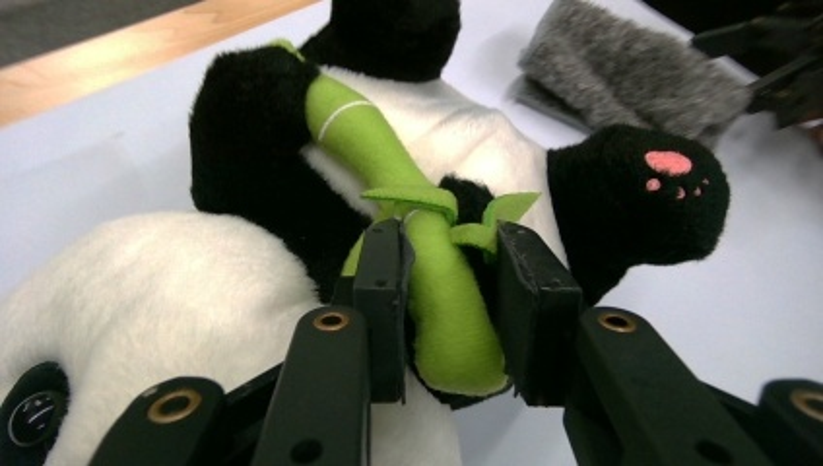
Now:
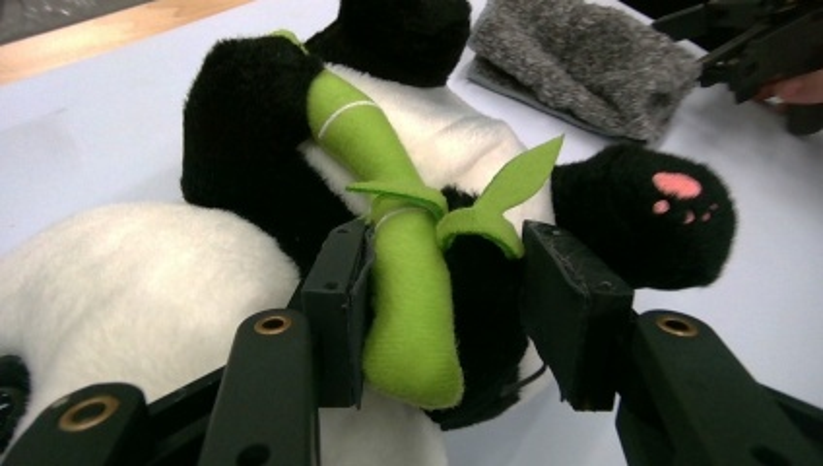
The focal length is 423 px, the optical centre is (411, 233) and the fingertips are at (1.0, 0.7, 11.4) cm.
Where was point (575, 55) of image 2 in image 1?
[624, 79]
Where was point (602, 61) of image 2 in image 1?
[651, 86]
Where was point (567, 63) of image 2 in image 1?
[616, 86]
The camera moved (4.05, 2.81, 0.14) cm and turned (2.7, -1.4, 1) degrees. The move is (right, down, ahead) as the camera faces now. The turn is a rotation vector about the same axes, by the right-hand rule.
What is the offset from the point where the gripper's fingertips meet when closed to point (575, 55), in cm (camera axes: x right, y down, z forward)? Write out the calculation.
In image 1: (624, 79)
Lens distortion: small
Corrected for the turn = (624, 79) rotated by (-2.7, 1.4, -1) degrees = (631, 96)
Disparity in x = 631 - 575 = 56 px
Pixels from centre = 631 - 411 = 220 px
Depth = (focal length · move right - pixels from centre · move ahead) / disparity = (423 · 4.05 - 220 · 0.14) / 56 = (1713.15 - 30.8) / 56 = 1682.35 / 56 = 30.0 cm
Right of the camera = (x - centre x) · depth / focal length = (575 - 411) · 30.0 / 423 = 11.6 cm
Down from the camera = (y - centre y) · depth / focal length = (55 - 233) · 30.0 / 423 = -12.6 cm
From the fingertips = (right, down, depth) - fingertips = (11.6, -12.6, 30.0) - (1.0, 0.7, 11.4) = (10.6, -13.3, 18.6) cm
Between the fingers? no
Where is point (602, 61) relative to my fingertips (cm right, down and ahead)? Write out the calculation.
In image 1: (651, 86)
Lens distortion: small
Corrected for the turn = (651, 86) rotated by (-2.7, 1.4, -1) degrees = (659, 102)
Disparity in x = 659 - 602 = 57 px
Pixels from centre = 659 - 411 = 248 px
Depth = (focal length · move right - pixels from centre · move ahead) / disparity = (423 · 4.05 - 248 · 0.14) / 57 = (1713.15 - 34.72) / 57 = 1678.43 / 57 = 29.4 cm
Right of the camera = (x - centre x) · depth / focal length = (602 - 411) · 29.4 / 423 = 13.3 cm
Down from the camera = (y - centre y) · depth / focal length = (61 - 233) · 29.4 / 423 = -12.0 cm
From the fingertips = (right, down, depth) - fingertips = (13.3, -12.0, 29.4) - (1.0, 0.7, 11.4) = (12.3, -12.7, 18.0) cm
Between the fingers? no
